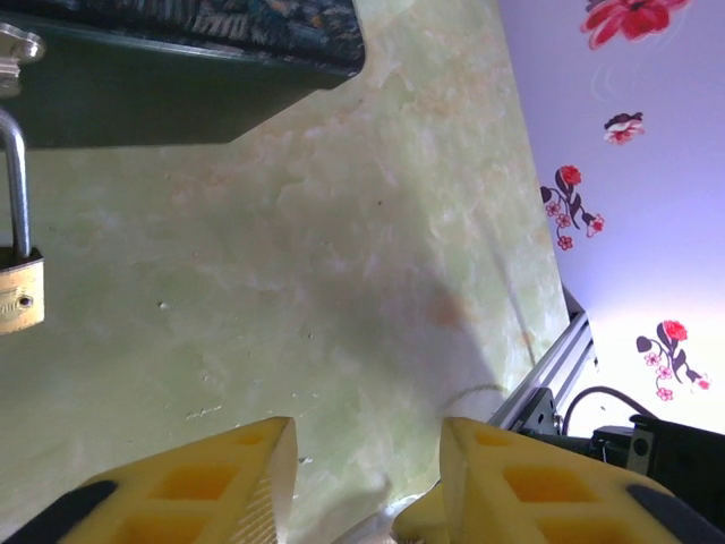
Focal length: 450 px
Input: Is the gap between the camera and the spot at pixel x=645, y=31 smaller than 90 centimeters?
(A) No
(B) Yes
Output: B
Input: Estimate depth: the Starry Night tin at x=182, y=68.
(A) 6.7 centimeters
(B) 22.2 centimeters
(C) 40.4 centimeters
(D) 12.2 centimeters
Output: D
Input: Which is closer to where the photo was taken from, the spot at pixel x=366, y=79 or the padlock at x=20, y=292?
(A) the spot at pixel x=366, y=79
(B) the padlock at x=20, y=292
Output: B
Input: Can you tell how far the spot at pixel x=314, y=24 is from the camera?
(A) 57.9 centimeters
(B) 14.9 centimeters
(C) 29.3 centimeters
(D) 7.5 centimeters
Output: B
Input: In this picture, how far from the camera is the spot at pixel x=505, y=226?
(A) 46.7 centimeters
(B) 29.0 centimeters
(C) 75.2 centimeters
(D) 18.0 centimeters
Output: A
